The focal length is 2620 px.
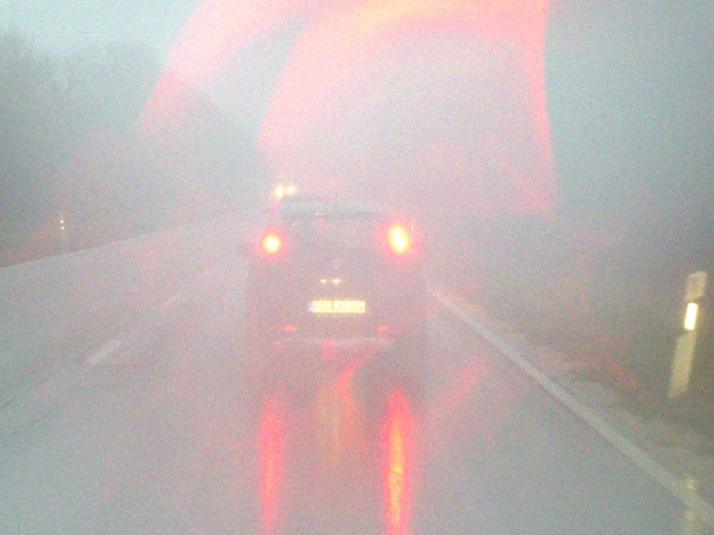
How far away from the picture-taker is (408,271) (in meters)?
22.9

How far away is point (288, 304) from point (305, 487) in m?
1.60

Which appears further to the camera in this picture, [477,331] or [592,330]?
[477,331]

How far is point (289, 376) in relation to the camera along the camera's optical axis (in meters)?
23.0

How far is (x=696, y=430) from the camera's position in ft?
61.1

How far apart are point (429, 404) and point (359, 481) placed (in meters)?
0.93

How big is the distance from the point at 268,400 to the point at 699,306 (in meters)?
5.38

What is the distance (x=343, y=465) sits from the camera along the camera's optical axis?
904 inches

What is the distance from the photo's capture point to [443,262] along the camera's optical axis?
22918 mm

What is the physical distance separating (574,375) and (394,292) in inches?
169

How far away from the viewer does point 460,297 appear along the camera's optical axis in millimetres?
23060

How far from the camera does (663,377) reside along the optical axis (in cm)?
1889

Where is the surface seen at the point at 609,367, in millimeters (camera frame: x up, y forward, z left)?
(-717, 18913, -1820)

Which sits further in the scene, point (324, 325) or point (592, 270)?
point (324, 325)

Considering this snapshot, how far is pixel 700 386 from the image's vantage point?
18.7 meters

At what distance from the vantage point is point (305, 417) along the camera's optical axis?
75.5 feet

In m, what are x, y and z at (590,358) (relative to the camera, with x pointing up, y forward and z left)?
(-0.65, 18.90, -1.68)

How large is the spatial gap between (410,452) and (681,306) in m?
4.90

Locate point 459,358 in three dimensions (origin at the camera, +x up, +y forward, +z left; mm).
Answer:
(-790, 22959, -897)

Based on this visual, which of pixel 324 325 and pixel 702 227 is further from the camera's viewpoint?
pixel 324 325

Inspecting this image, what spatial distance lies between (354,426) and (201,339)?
1.56 meters
